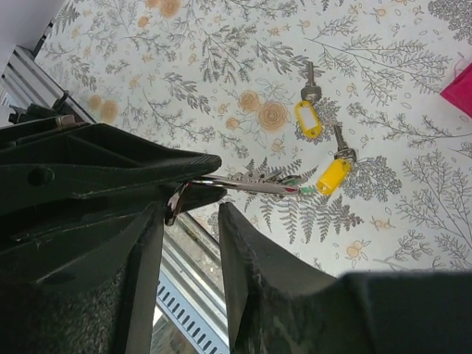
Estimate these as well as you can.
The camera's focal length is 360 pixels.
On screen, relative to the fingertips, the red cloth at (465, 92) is higher.
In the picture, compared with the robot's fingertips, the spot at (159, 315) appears lower.
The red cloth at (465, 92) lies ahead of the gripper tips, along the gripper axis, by 203 mm.
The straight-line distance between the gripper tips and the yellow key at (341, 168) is 330 mm.
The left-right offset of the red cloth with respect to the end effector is 273 mm to the right.
